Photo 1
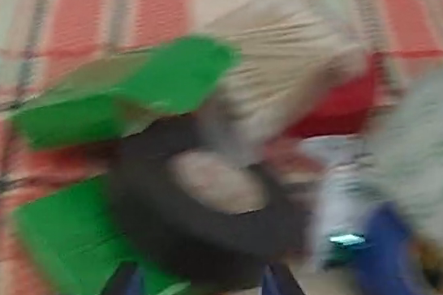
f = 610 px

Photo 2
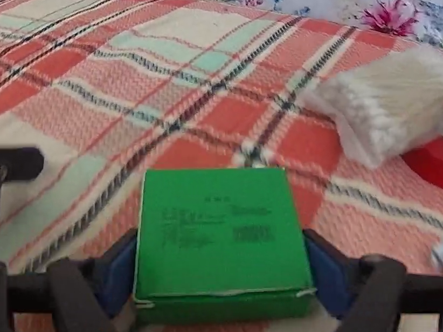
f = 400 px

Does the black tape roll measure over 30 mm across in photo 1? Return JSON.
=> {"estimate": true}
